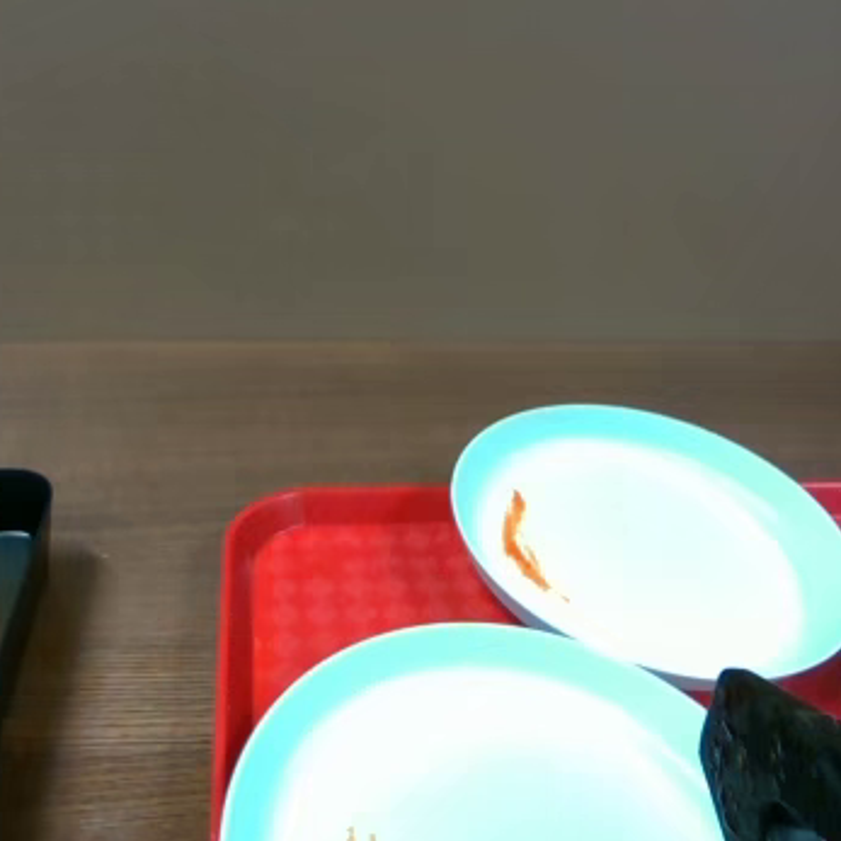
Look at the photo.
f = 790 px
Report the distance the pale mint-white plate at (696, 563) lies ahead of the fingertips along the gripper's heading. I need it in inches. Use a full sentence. Moving straight along its axis, the tool tip reaches the level of the pale mint-white plate at (696, 563) after 9.6 in.
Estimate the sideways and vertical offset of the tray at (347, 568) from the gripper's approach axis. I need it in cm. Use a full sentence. To line the gripper up with the tray at (347, 568) in its own frame, it should move 1.6 cm to the right and 15.1 cm down.
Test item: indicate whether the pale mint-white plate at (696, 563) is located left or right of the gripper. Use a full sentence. To center on the pale mint-white plate at (696, 563), the arm must translate right.
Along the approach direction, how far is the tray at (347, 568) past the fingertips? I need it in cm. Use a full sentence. The fingertips would draw level with the tray at (347, 568) after a forward move of 24.1 cm.
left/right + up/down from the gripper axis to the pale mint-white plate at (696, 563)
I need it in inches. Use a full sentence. The sideways and vertical offset from the gripper's axis to the pale mint-white plate at (696, 563) is 7.3 in to the right and 5.9 in down.
